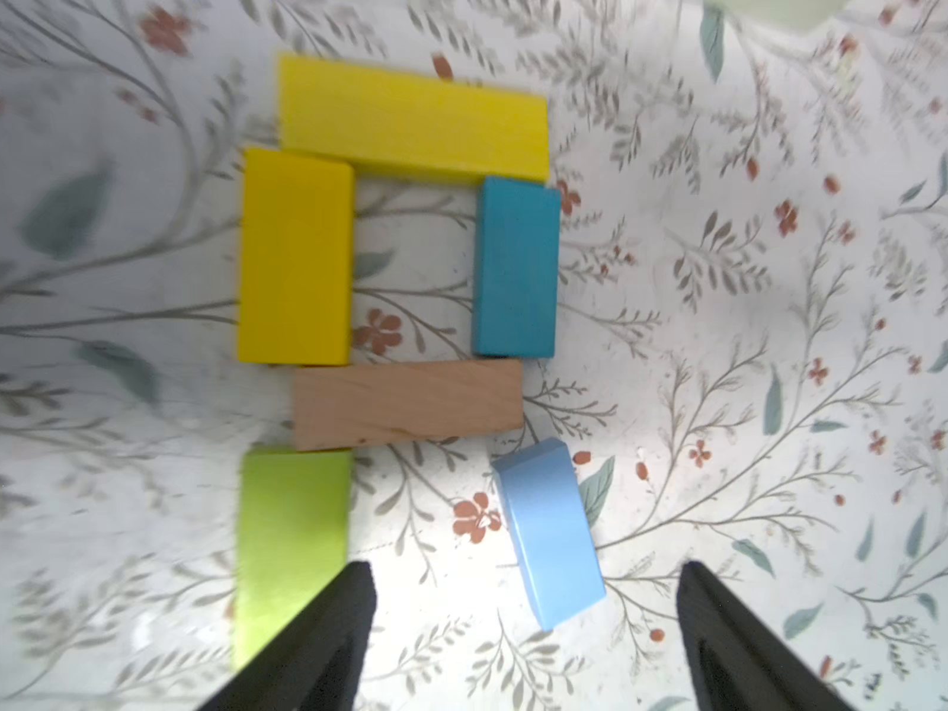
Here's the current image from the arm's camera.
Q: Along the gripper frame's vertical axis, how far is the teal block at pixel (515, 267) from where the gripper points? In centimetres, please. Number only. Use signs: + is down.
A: -5
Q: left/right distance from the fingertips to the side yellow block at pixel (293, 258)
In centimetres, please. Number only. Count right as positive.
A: -7
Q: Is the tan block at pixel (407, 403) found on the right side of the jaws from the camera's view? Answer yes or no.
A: No
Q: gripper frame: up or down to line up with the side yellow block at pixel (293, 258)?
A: up
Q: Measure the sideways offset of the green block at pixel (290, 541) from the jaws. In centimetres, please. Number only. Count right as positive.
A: -7
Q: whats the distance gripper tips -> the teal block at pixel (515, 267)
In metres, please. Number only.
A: 0.09
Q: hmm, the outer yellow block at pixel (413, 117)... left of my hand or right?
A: left
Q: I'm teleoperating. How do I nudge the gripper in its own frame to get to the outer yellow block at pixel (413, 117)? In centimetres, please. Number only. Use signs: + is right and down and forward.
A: [-4, -9, 9]
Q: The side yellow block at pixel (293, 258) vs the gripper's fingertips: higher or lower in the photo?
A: Higher
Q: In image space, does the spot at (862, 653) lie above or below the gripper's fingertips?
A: Below
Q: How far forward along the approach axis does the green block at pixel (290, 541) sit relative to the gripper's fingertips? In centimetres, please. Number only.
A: 2
